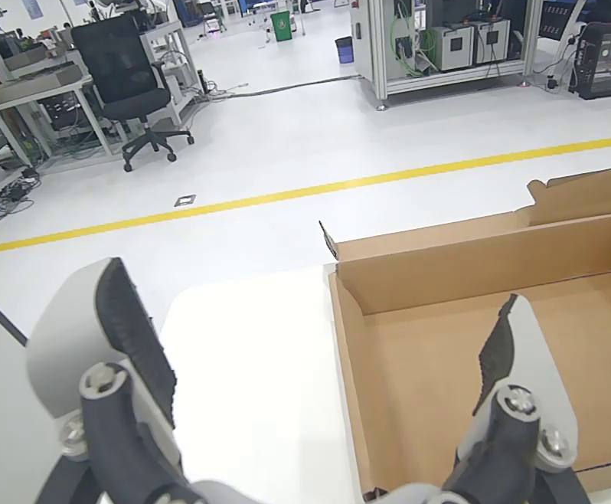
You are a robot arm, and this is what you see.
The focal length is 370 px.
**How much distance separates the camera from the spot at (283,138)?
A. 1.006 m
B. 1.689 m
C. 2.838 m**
C.

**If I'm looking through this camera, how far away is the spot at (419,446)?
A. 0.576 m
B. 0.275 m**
B.

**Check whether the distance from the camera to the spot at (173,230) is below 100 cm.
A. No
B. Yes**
A.

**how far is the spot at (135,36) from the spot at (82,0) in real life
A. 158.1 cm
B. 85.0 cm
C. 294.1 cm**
A.

